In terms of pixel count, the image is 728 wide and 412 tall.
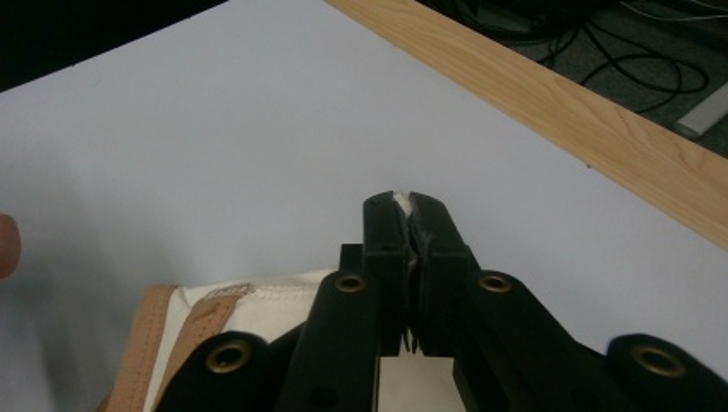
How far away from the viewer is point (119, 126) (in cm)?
31.1

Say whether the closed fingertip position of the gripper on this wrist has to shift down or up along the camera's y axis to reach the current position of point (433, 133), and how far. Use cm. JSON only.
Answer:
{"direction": "up", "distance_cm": 6.1}

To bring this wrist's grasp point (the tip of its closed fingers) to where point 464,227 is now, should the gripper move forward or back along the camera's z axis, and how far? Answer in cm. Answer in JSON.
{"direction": "forward", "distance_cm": 11.8}

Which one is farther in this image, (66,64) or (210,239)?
(66,64)

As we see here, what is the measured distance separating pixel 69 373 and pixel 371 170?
0.681 feet

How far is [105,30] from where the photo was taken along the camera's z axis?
1.428 feet

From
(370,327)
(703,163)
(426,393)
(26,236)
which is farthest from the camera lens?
(703,163)

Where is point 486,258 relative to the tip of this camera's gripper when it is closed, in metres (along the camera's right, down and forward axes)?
(0.063, 0.024, 0.104)

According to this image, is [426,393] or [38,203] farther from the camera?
[38,203]

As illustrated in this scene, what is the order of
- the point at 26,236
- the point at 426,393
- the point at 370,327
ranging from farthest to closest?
1. the point at 26,236
2. the point at 426,393
3. the point at 370,327

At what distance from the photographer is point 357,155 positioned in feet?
0.893

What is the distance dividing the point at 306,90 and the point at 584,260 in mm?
244

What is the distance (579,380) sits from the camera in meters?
0.050

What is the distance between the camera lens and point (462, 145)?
270 mm

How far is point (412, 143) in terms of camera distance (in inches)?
10.82

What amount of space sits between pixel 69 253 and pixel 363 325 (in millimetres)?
261

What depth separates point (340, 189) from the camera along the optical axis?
255 millimetres

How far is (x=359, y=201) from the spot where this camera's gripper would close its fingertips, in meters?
0.135

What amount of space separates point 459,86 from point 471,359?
0.917 feet

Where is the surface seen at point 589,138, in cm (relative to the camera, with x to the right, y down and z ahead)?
(18.0, -5.4, 29.6)

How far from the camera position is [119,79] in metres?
0.349

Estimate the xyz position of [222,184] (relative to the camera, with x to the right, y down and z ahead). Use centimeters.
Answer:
(-10.0, -1.5, 26.5)

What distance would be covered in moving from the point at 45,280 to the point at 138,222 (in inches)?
2.40

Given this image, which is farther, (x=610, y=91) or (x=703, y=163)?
(x=610, y=91)

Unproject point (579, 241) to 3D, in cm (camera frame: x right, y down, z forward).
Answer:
(12.7, 2.1, 21.9)

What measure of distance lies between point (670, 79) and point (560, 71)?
34.1 centimetres

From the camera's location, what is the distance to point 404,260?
81 millimetres
